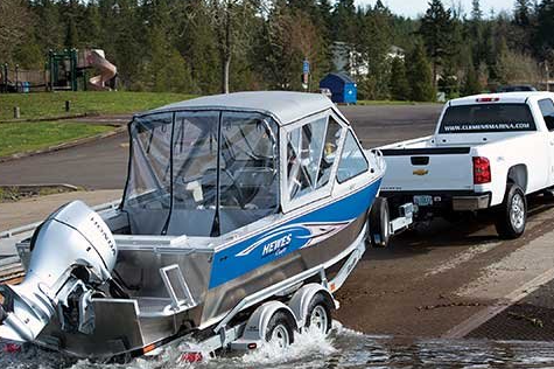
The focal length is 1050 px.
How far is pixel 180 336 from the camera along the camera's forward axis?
9.00m

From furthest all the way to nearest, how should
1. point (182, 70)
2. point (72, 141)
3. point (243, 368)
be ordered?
point (182, 70)
point (72, 141)
point (243, 368)

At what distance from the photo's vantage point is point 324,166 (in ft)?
35.7

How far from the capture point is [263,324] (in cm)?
919

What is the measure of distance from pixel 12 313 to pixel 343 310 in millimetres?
4280

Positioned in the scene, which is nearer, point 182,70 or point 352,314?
point 352,314

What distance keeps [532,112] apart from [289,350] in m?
7.63

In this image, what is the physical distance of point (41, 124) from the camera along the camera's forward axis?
40091 mm

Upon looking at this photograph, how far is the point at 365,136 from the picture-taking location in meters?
33.4

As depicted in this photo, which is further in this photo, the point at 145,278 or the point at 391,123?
the point at 391,123

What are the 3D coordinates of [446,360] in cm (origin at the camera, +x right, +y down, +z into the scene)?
(150, 155, 927)

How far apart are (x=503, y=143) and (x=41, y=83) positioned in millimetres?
53681

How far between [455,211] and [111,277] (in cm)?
605

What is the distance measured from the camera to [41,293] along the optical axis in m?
8.54

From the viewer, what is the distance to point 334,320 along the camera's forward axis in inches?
438

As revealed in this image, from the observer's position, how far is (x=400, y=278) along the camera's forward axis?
12746mm

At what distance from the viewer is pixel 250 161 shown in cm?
1053

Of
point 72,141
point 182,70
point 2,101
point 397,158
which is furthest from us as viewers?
point 182,70

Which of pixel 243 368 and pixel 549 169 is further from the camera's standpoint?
pixel 549 169

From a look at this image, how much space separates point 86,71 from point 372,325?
5667 centimetres

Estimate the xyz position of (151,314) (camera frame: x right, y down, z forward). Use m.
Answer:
(-1.05, 1.08, 8.78)

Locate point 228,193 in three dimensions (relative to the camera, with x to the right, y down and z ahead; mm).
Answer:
(-494, 88, 10644)

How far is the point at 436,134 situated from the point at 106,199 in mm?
7052
